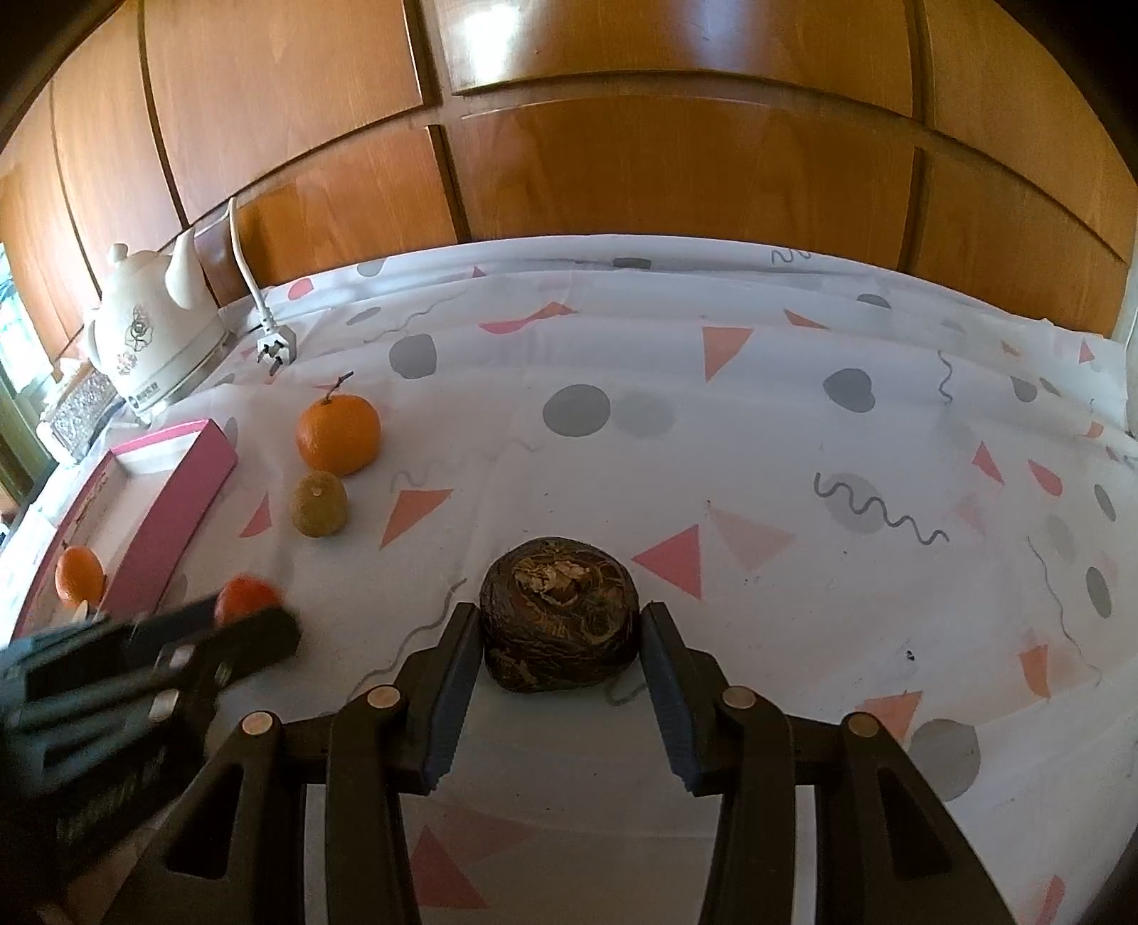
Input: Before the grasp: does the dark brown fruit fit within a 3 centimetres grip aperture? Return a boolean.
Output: false
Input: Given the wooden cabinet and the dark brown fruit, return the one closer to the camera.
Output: dark brown fruit
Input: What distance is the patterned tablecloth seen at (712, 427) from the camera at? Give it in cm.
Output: 17.7
